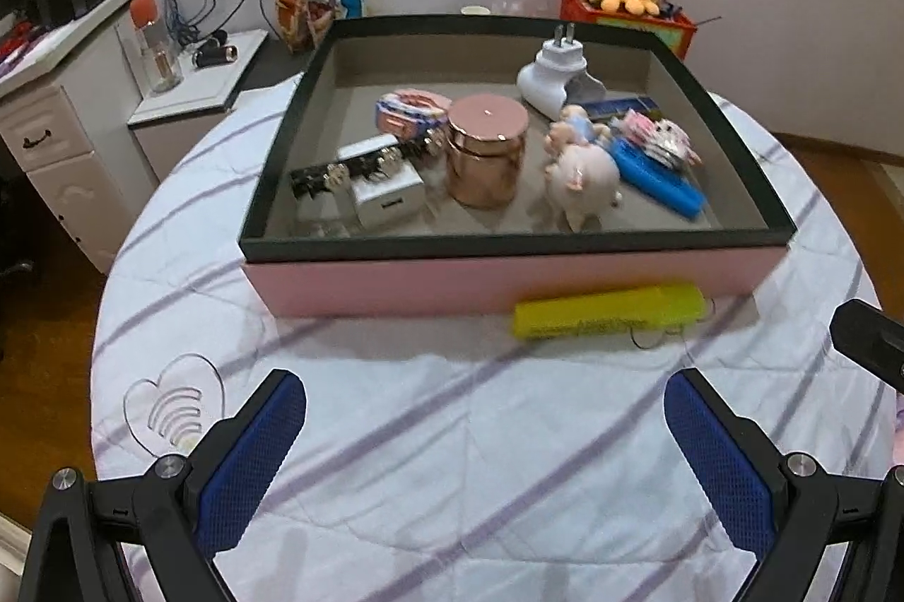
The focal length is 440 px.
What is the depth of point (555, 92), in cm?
29.8
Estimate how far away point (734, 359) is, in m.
0.21
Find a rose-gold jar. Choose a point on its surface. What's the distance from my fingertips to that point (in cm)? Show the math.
Where the fingertips would meet: at (480, 361), depth ≈ 13.1 cm
Rose-gold jar: at (485, 147), depth ≈ 22.6 cm
Ahead = object depth - fingertip depth = 22.6 - 13.1 = 9.5 cm
Right of the fingertips ≈ 0.2 cm
Down from the fingertips ≈ -8.8 cm
Straight-line distance = √(ahead² + right² + down²) = √(9.5² + 0.2² + (-8.8)²) = 13.0 cm
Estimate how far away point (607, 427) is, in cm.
18.5
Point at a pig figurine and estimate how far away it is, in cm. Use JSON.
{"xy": [583, 179], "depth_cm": 22.1}
